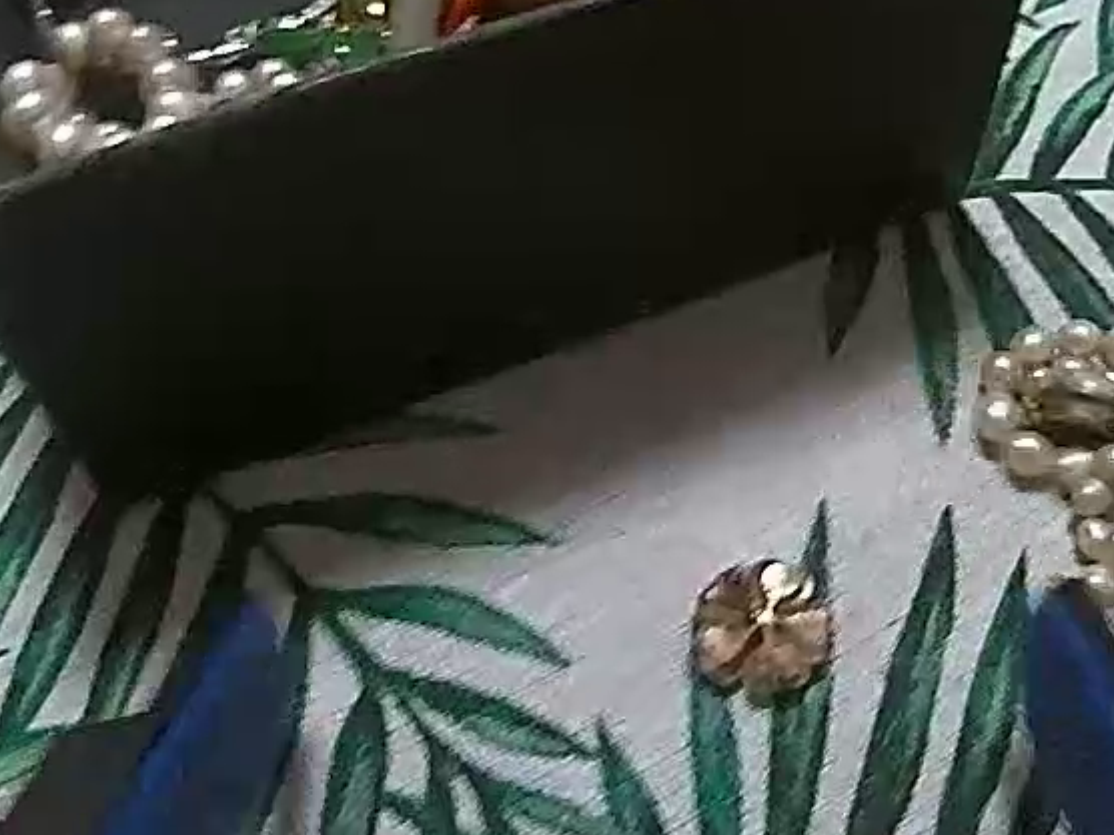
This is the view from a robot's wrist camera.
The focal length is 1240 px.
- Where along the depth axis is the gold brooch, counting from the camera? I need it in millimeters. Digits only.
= 134
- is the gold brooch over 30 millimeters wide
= No
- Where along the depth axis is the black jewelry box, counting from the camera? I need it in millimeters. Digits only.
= 114
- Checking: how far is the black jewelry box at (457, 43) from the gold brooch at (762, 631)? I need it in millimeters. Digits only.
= 71
